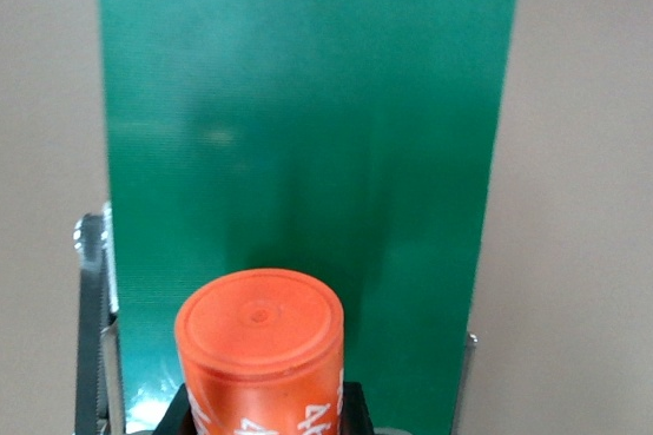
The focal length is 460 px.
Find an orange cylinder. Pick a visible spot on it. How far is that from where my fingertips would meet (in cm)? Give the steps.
Where the fingertips would meet: pixel (272, 406), depth ≈ 16.4 cm
Orange cylinder: pixel (258, 331), depth ≈ 11.6 cm
Forward = object depth - fingertip depth = 11.6 - 16.4 = -4.8 cm
Right of the fingertips ≈ 0.0 cm
Down from the fingertips ≈ -3.7 cm
Distance = sqrt(forward^2 + right^2 + down^2) = sqrt((-4.8)^2 + 0.0^2 + (-3.7)^2) = 6.1 cm
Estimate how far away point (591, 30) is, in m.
0.233
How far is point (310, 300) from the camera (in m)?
0.127
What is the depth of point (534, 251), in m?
0.264
